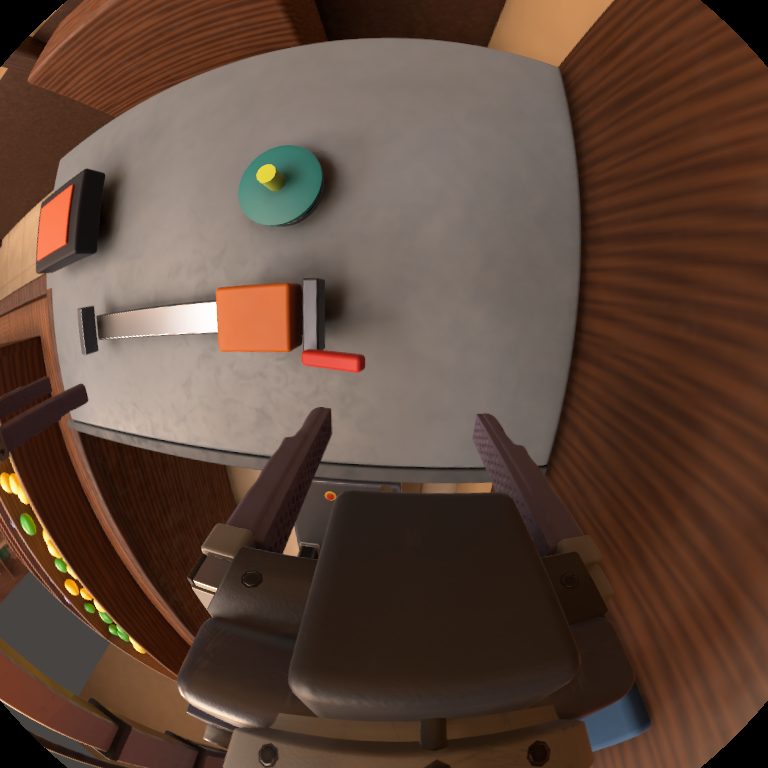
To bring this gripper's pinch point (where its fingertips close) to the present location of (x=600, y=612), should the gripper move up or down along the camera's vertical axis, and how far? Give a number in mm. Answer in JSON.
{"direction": "down", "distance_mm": 23}

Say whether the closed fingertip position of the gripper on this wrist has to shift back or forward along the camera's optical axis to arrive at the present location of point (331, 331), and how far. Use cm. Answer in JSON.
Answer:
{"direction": "forward", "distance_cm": 24.1}

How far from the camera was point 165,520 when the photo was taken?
35.42 inches

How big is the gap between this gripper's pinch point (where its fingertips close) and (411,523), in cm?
12.6

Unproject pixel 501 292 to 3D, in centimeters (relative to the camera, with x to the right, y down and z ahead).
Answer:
(16.3, -12.7, 38.0)

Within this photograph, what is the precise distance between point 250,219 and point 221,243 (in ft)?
0.192

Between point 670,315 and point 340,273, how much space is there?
1.338 feet

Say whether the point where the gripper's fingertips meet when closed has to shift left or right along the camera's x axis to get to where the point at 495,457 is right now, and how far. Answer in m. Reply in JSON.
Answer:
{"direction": "right", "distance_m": 0.038}

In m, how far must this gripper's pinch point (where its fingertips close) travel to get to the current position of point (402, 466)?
0.327

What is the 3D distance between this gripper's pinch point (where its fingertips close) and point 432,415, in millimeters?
279

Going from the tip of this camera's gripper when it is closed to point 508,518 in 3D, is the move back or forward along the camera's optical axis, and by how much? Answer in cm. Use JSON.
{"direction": "back", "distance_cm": 12.6}

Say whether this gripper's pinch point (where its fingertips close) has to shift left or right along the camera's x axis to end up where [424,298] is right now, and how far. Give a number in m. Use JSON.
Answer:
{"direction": "right", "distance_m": 0.043}

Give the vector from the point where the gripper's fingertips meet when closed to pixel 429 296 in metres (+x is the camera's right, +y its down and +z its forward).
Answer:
(0.050, -0.140, 0.221)

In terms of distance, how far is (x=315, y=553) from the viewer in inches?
47.83

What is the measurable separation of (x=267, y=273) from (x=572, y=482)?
1.834 ft

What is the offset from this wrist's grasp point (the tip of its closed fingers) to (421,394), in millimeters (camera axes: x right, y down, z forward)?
(43, -8, 262)

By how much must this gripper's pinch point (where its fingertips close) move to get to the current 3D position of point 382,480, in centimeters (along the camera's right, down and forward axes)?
(-1.3, 13.6, 30.9)

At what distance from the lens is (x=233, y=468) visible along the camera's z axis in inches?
57.72

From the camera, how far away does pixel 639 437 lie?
10.08 inches

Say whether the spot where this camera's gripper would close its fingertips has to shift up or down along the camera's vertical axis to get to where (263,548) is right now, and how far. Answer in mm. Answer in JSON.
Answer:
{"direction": "down", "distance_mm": 24}
